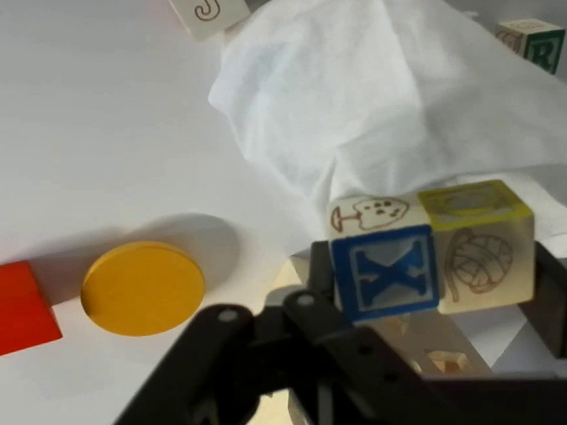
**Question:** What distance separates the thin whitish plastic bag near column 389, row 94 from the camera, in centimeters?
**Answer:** Approximately 15.4cm.

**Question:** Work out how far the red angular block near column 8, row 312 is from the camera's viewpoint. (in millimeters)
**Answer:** I'd say 282mm.

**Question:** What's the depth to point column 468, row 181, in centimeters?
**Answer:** It's 15.9cm away.

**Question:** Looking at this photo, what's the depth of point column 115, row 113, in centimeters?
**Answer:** Roughly 27.0cm from the viewpoint.

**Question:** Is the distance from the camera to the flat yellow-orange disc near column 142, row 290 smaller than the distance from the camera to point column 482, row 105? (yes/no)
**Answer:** no

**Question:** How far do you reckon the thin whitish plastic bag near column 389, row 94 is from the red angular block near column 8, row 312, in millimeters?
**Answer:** Roughly 240mm in a straight line.

